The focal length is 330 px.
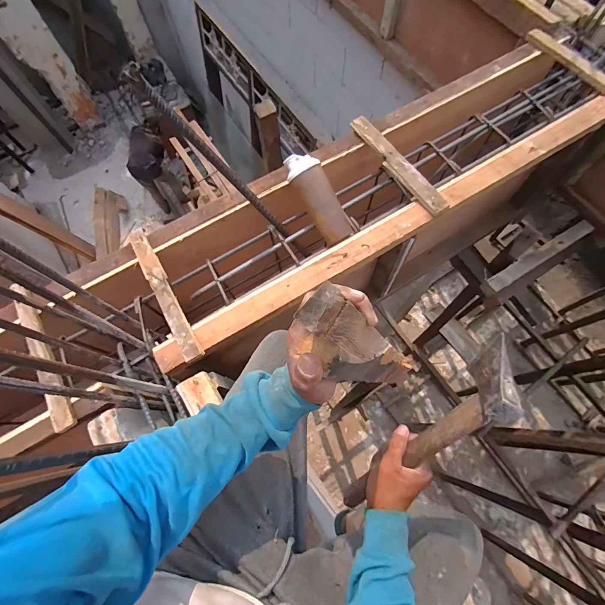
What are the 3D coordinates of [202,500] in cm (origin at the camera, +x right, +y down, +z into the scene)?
(-10.5, 20.7, 34.8)

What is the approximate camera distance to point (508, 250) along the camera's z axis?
1.034 meters

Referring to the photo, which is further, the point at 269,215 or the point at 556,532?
the point at 556,532

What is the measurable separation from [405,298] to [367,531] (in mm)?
2439

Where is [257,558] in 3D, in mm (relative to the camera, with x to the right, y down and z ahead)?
(-59, 336, 435)

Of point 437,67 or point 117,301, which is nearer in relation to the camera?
point 117,301

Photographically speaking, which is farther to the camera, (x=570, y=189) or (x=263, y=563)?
(x=570, y=189)

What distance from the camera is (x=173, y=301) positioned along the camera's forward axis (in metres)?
0.679

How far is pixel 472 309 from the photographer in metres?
2.245

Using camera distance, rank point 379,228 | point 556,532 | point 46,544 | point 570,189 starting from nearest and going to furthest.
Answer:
point 46,544 < point 379,228 < point 570,189 < point 556,532

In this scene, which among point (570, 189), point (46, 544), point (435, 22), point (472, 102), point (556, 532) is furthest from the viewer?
point (556, 532)

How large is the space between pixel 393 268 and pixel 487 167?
0.321m

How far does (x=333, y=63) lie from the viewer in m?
1.989

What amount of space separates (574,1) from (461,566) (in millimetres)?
1582

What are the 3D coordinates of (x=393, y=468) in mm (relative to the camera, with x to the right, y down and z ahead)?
(116, 210, 421)

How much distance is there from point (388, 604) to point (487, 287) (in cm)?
90.6

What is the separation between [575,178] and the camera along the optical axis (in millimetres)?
1073

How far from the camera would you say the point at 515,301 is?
2267 millimetres

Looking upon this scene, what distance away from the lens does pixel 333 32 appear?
1.876m

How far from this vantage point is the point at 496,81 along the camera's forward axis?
89.8 centimetres

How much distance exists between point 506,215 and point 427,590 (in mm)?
1099

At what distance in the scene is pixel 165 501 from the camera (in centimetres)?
32.9

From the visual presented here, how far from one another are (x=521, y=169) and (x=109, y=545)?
1.019 meters
